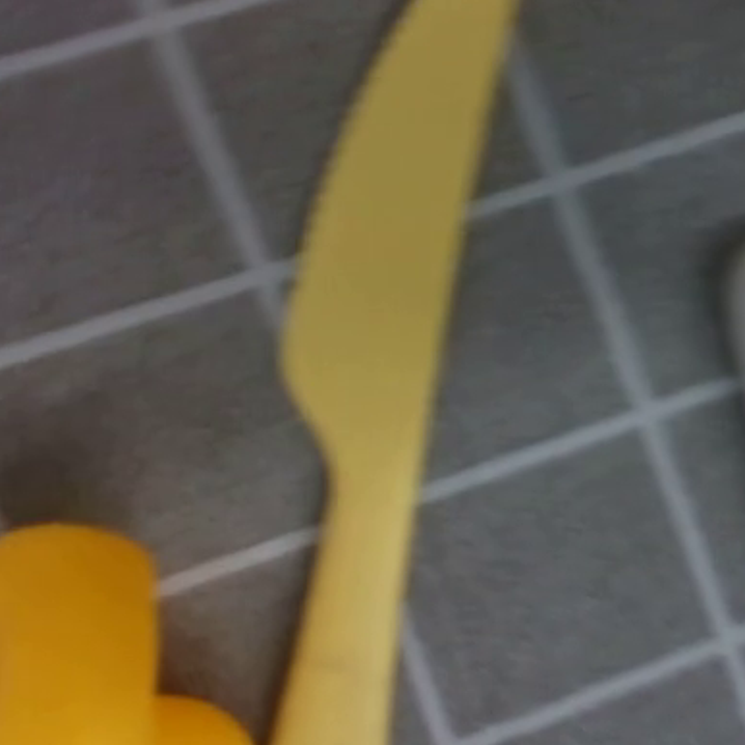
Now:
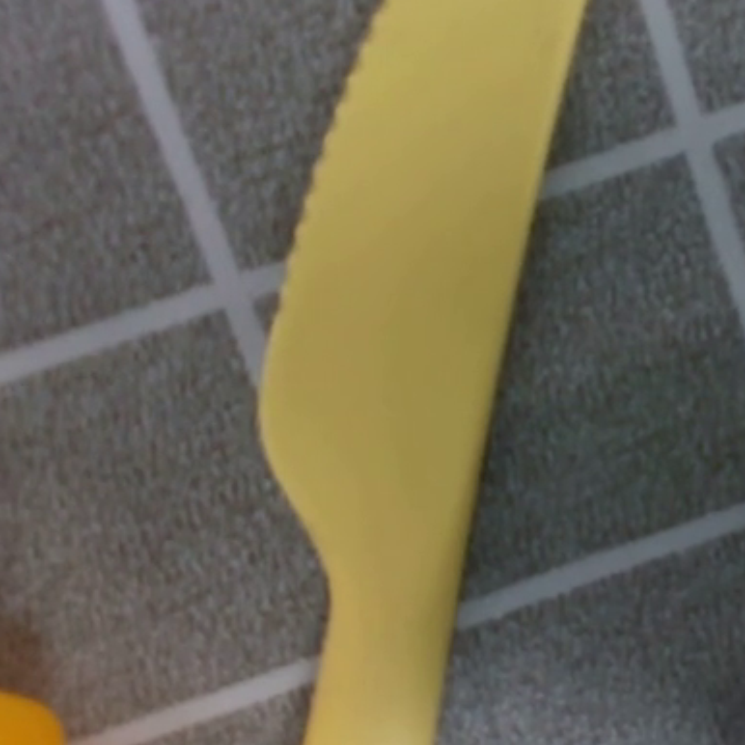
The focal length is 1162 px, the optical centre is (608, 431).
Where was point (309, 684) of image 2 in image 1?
[312, 544]
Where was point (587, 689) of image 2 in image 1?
[503, 548]
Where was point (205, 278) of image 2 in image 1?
[244, 267]
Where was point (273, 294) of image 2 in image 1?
[289, 278]
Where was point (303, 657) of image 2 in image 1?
[308, 525]
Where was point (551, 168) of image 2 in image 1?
[471, 200]
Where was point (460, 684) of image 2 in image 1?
[419, 545]
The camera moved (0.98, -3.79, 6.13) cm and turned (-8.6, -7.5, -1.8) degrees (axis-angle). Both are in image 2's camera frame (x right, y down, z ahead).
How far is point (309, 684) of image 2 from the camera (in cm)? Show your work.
Match in image 1: (312, 544)
Lens distortion: small
Without the rotation = (312, 544) rotated by (8.6, 7.5, 1.8) degrees = (470, 362)
Parallax in y = 362 - 684 = -322 px
Pixels from centre = 362 - 431 = -69 px
Depth = (focal length · move down - pixels from centre · move ahead) / parallax = (1162 · (-3.79) - (-69) · 6.13) / (-322) = (-4403.98 - (-422.97)) / (-322) = -3981.01 / (-322) = 12.4 cm
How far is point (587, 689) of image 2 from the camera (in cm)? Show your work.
Match in image 1: (503, 548)
Lens distortion: small
Without the rotation = (503, 548) rotated by (8.6, 7.5, 1.8) degrees = (655, 372)
Parallax in y = 372 - 689 = -317 px
Pixels from centre = 372 - 431 = -59 px
Depth = (focal length · move down - pixels from centre · move ahead) / parallax = (1162 · (-3.79) - (-59) · 6.13) / (-317) = (-4403.98 - (-361.67)) / (-317) = -4042.31 / (-317) = 12.8 cm
